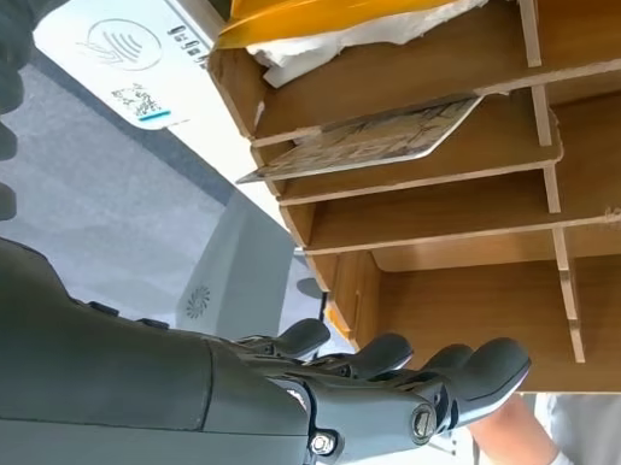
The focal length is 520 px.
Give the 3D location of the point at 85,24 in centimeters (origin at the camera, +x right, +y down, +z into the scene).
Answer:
(-9.2, -8.6, 22.4)

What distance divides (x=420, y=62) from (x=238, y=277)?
126.6 centimetres

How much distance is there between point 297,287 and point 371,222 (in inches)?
97.44

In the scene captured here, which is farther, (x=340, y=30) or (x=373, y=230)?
(x=373, y=230)

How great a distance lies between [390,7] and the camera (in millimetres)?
151

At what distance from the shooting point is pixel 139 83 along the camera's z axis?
0.820 feet

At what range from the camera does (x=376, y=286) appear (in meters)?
0.269

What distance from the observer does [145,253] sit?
2.592 m

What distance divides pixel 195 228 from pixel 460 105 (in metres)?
2.165

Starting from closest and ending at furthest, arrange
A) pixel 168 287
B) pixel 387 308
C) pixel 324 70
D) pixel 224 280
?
pixel 324 70
pixel 387 308
pixel 224 280
pixel 168 287

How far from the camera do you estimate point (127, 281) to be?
2.988 meters

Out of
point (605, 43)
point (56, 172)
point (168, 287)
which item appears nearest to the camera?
point (605, 43)

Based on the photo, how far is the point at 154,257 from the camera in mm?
2614

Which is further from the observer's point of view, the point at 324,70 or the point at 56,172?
the point at 56,172

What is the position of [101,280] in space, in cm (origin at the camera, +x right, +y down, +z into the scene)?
(-115.2, 26.8, 301.8)

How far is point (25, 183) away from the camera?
213.4cm

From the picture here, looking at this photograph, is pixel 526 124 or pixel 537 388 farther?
pixel 537 388

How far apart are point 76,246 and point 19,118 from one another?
39.95 inches

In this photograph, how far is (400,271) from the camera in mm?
271

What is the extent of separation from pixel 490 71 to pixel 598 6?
3.5 centimetres

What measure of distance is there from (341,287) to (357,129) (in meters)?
0.094

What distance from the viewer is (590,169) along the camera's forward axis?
0.170 m

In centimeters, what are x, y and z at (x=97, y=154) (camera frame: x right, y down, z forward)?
(-72.4, -26.6, 185.8)
